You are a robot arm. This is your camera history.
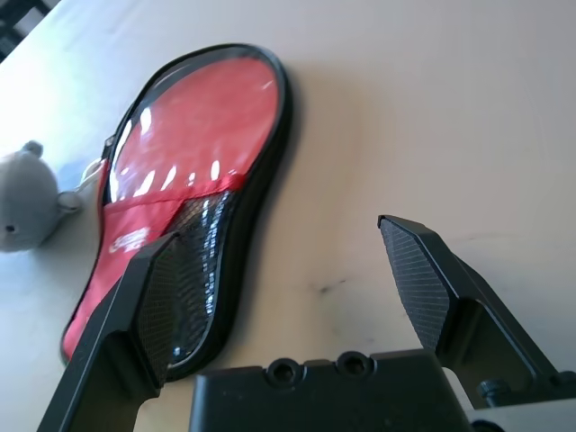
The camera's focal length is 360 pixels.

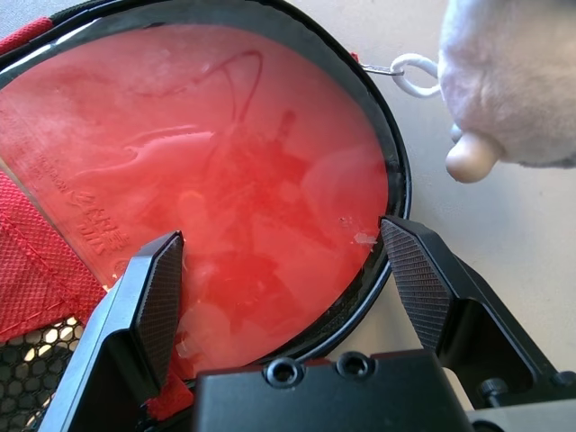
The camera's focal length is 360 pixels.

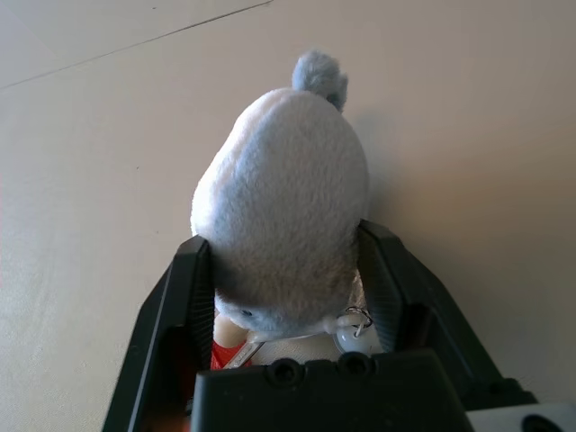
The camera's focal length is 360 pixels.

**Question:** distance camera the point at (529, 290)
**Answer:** In camera coordinates, the point at (529, 290) has a depth of 14.2 cm.

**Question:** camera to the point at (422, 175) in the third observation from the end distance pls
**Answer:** The point at (422, 175) in the third observation from the end has a depth from the camera of 19.7 cm.

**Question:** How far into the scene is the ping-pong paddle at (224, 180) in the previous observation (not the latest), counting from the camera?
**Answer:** From the look of it, the ping-pong paddle at (224, 180) in the previous observation (not the latest) is 13.5 cm from the camera.

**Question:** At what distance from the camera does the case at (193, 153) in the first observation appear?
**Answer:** From where the picture was taken, the case at (193, 153) in the first observation is about 26.2 cm away.

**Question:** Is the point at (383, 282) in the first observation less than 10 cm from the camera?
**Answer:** no

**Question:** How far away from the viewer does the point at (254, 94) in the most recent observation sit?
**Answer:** The camera is separated from the point at (254, 94) in the most recent observation by 24.9 cm.

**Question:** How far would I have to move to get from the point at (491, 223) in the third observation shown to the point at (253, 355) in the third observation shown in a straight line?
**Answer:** As the crow flies, the point at (491, 223) in the third observation shown to the point at (253, 355) in the third observation shown is 12.7 cm.

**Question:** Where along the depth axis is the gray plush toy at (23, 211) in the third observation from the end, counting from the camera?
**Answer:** From the lens, the gray plush toy at (23, 211) in the third observation from the end is about 28.3 cm away.

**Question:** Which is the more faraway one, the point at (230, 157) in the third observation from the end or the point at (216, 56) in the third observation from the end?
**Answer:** Depth comparison of the point at (230, 157) in the third observation from the end and the point at (216, 56) in the third observation from the end: the farther is the point at (216, 56) in the third observation from the end.

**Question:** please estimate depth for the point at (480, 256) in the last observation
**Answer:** From the lens, the point at (480, 256) in the last observation is about 15.4 cm away.

